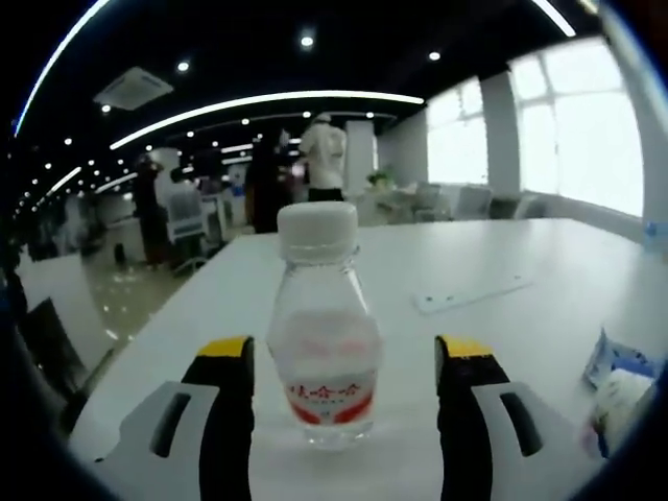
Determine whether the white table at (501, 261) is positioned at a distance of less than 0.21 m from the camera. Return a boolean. False
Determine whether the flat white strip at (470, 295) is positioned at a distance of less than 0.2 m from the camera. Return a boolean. False
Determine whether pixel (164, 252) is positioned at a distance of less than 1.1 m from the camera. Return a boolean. False
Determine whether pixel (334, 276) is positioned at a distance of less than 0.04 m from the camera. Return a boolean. False
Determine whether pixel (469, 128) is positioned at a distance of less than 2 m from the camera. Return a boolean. False
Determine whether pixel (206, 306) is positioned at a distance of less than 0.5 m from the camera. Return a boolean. True
